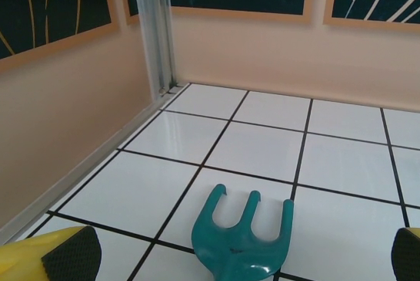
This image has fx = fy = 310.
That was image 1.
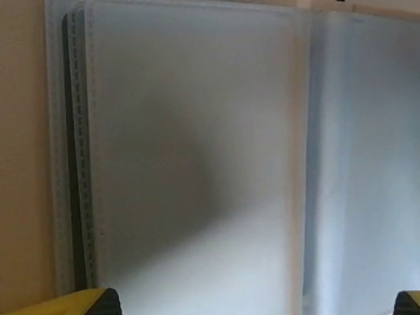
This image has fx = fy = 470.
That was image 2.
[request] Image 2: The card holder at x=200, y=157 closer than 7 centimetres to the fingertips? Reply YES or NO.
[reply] YES.
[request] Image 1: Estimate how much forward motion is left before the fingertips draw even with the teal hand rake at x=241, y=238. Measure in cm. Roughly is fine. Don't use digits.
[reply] Nine centimetres.
